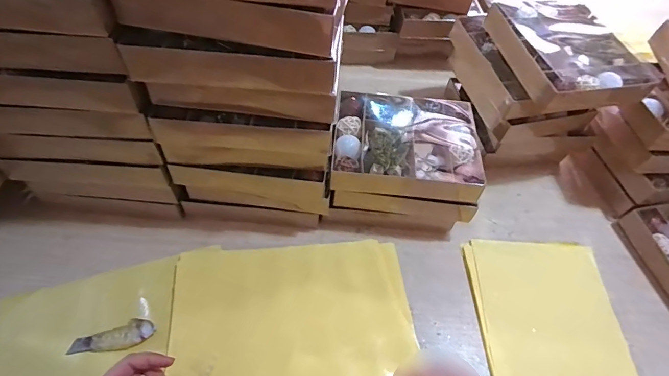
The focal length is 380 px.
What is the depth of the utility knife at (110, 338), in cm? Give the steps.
Edge pixels: (66, 355), (154, 324)
Real span across the line of sight ≈ 11.7 cm
Span in the image = √((154 − 66)² + (355 − 324)²) = 93 px
Distance = focal length × real span / span in the image = 380 × 11.7 / 93 = 47.8 cm
